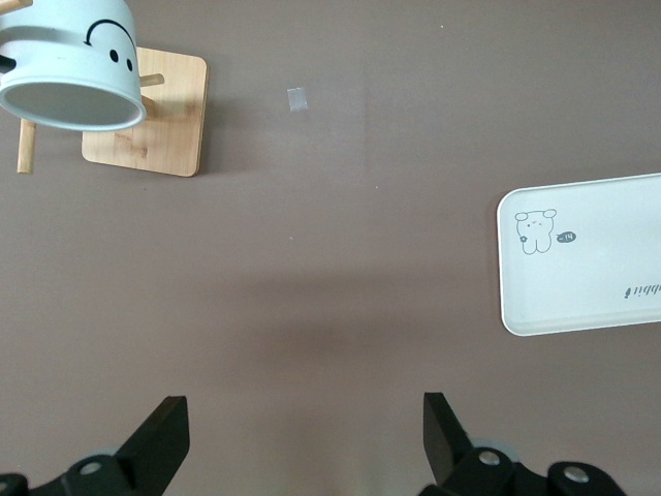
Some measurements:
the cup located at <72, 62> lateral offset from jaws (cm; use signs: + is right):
-16.6
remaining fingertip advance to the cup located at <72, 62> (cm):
11.9
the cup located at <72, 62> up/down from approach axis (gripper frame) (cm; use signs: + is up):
18.1
